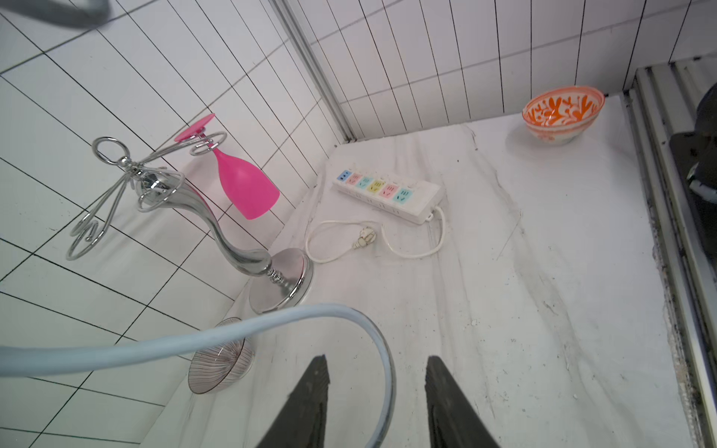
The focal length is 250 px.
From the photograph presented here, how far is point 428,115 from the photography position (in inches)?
27.60

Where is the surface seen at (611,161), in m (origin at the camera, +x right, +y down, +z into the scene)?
(0.379, -0.094, 0.397)

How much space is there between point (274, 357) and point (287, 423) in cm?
42.6

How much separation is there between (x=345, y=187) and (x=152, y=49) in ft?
1.36

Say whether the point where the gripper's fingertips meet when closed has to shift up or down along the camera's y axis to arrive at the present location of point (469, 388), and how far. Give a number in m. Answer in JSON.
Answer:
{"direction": "down", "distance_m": 0.129}

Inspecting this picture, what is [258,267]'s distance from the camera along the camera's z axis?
473 millimetres

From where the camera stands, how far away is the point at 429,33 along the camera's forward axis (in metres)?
0.55

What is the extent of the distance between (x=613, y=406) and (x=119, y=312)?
0.68 metres

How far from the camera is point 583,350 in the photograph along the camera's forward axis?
27.5 centimetres

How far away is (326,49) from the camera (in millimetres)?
669

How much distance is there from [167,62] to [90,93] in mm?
130

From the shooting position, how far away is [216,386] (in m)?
0.38

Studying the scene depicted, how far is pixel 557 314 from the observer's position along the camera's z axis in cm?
30.5

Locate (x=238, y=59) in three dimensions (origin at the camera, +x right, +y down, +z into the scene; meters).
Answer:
(-0.294, -0.344, 0.557)

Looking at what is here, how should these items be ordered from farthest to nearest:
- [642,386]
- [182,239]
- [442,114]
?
1. [442,114]
2. [182,239]
3. [642,386]

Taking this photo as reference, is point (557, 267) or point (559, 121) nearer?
point (557, 267)

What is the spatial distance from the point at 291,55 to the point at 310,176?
0.30 meters

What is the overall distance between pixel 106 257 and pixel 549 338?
2.141 ft

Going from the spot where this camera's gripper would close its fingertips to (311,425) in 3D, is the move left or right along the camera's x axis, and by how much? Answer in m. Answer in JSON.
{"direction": "left", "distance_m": 0.017}

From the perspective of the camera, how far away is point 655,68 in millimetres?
457

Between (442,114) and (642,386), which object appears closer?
(642,386)

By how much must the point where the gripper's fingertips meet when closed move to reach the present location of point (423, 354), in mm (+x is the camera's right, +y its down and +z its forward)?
(70, 112, 244)

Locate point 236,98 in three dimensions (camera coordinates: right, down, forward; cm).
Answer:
(-30.0, -26.6, 56.1)

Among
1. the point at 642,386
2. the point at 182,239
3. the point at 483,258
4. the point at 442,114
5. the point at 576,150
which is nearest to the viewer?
the point at 642,386

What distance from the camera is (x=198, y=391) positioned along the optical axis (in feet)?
1.26

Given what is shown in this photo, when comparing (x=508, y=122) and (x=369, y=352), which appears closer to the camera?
(x=369, y=352)

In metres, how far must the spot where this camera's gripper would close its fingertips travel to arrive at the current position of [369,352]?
0.30
